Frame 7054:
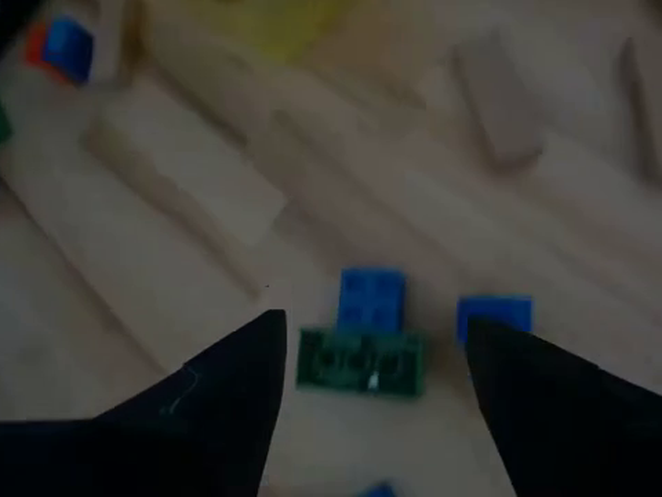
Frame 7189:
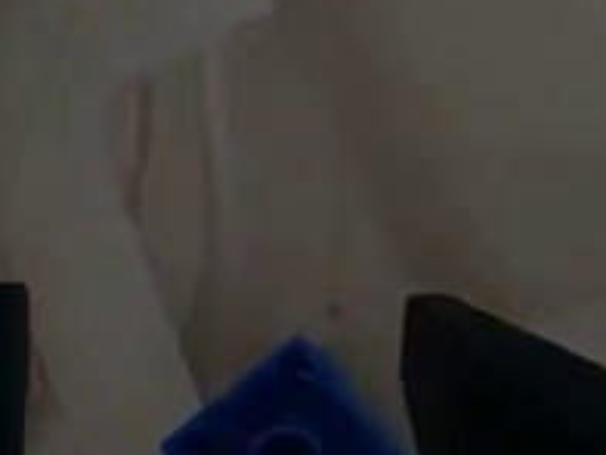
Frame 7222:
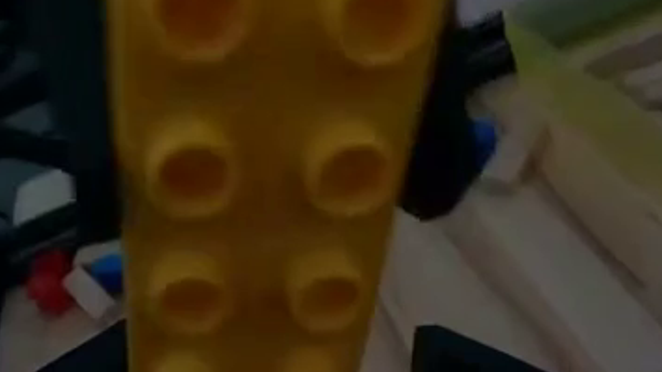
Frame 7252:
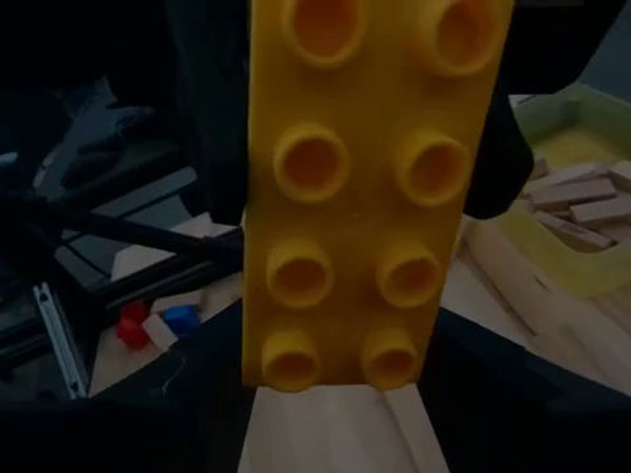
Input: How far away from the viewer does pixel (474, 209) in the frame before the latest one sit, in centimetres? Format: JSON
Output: {"answer_cm": 48.7}
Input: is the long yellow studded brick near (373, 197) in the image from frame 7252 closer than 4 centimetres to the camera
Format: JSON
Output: {"answer": false}
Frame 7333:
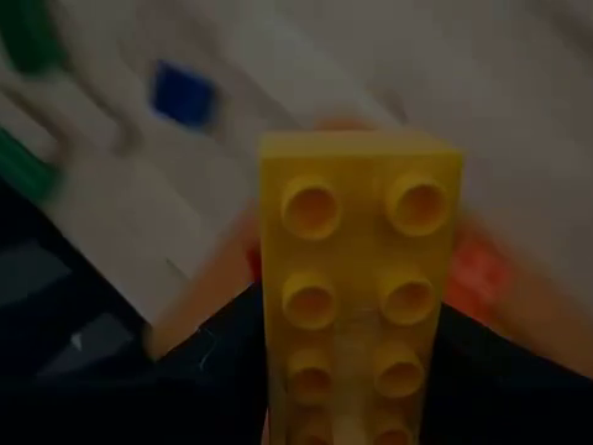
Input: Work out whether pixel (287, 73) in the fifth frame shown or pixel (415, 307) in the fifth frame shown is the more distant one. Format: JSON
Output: {"answer": "pixel (287, 73) in the fifth frame shown"}
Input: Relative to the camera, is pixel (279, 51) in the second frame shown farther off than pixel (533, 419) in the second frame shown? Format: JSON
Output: {"answer": true}
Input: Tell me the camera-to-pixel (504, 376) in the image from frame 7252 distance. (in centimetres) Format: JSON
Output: {"answer_cm": 6.7}
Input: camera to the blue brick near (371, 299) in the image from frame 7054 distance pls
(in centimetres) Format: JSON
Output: {"answer_cm": 23.2}
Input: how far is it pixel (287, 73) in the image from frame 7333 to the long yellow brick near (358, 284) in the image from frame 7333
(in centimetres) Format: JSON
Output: {"answer_cm": 21.6}
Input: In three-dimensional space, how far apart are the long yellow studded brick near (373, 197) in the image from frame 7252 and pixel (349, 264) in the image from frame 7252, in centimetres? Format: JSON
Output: {"answer_cm": 1.2}
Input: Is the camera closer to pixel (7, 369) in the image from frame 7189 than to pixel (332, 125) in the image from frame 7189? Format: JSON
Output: {"answer": true}
